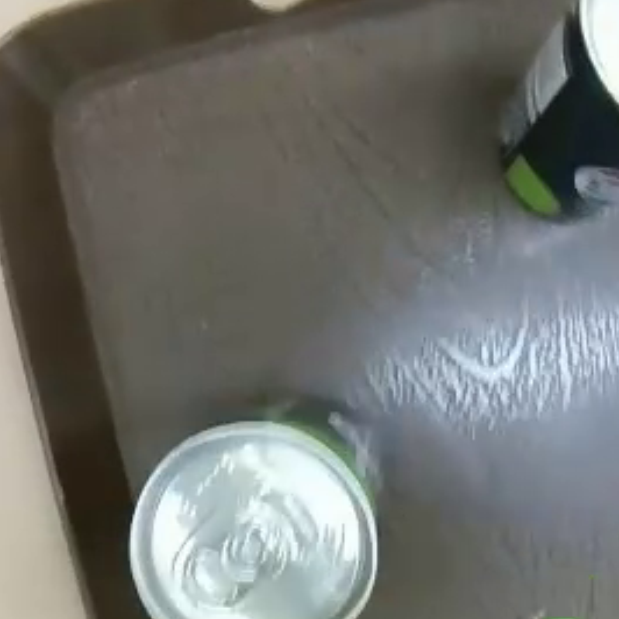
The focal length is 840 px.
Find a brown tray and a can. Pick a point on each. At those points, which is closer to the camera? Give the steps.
Brown tray: pixel (250, 205), depth ≈ 28.8 cm
Can: pixel (257, 522), depth ≈ 17.5 cm
Compare the depths: 17.5 < 28.8
Closer to the camera: can
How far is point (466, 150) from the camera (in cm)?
27.7
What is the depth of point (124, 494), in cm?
29.9
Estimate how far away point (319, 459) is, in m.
0.173
